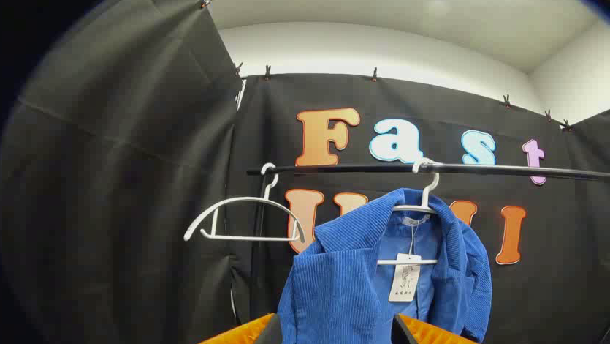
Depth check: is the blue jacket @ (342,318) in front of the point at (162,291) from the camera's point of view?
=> yes
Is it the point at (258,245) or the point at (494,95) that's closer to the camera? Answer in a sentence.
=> Of the two, the point at (258,245) and the point at (494,95), the one nearest the camera is the point at (258,245).
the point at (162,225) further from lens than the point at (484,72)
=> no
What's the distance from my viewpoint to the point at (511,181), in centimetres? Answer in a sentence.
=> From the viewpoint of this photo, the point at (511,181) is 82.1 cm away.
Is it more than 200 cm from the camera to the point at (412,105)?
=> no
